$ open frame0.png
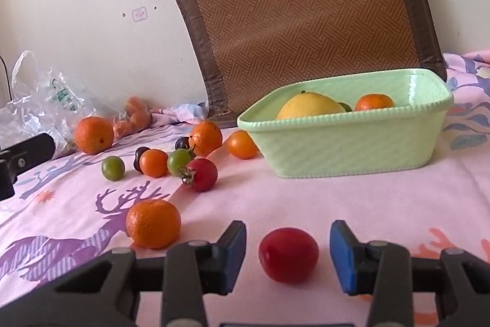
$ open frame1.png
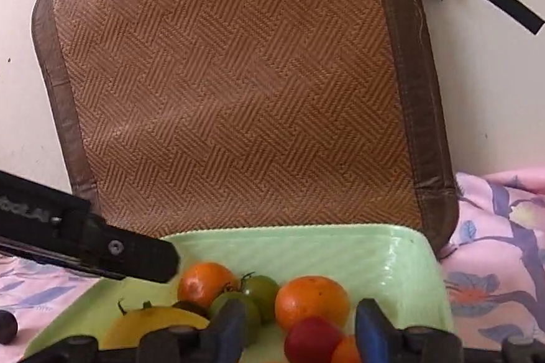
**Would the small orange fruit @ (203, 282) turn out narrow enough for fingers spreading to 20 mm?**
Nope.

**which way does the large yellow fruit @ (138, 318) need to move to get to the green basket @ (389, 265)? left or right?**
right

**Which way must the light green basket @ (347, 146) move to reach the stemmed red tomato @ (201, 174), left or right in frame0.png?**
left

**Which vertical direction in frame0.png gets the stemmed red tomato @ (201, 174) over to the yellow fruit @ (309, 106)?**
up

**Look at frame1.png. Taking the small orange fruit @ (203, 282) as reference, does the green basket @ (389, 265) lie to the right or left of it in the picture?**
right

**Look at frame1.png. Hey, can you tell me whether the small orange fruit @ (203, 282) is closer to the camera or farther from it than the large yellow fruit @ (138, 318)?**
farther

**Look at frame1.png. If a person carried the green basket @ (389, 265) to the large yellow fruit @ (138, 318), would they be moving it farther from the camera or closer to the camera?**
closer

